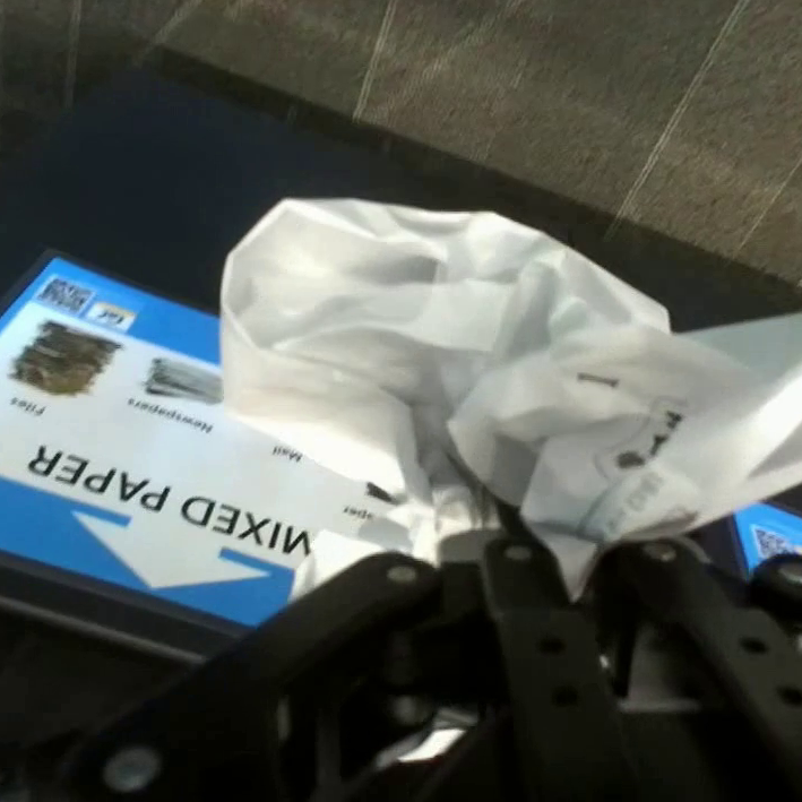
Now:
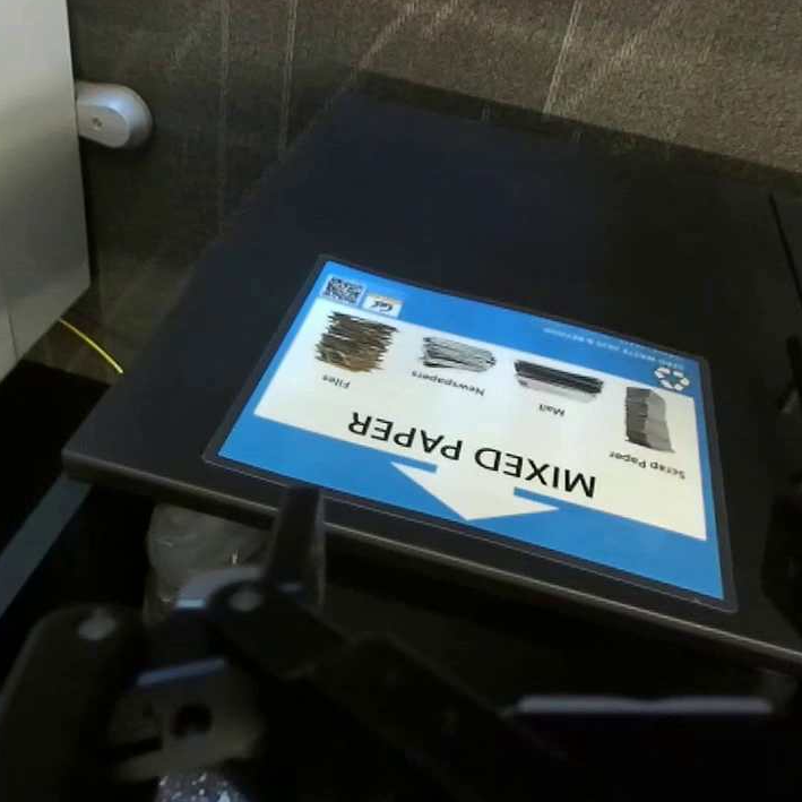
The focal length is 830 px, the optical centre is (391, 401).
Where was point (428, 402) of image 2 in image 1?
[139, 437]
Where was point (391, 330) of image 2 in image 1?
[115, 347]
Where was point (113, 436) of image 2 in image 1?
out of view
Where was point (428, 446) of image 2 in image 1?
[126, 492]
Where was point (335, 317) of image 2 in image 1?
[47, 326]
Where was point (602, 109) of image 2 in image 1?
[413, 121]
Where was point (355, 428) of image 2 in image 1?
[38, 466]
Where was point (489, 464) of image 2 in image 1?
[197, 517]
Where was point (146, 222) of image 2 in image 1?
out of view
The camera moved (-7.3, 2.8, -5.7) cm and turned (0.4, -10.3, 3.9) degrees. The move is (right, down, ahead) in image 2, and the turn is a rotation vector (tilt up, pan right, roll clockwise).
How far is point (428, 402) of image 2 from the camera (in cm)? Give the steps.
In image 1: (139, 437)
Lens distortion: small
Without the rotation = (139, 437) rotated by (-0.4, 10.3, -3.9) degrees = (298, 453)
Disparity in x = 298 - 428 = -130 px
Pixels from centre = 298 - 391 = -93 px
Depth = (focal length × move right - pixels from centre × move ahead) / disparity = (830 × (-7.3) - (-93) × (-5.7)) / (-130) = (-6059 - 530.1) / (-130) = -6589.1 / (-130) = 50.7 cm
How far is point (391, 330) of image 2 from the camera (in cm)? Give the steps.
In image 1: (115, 347)
Lens distortion: small
Without the rotation = (115, 347) rotated by (-0.4, 10.3, -3.9) degrees = (270, 368)
Disparity in x = 270 - 391 = -121 px
Pixels from centre = 270 - 391 = -121 px
Depth = (focal length × move right - pixels from centre × move ahead) / disparity = (830 × (-7.3) - (-121) × (-5.7)) / (-121) = (-6059 - 689.7) / (-121) = -6748.7 / (-121) = 55.8 cm
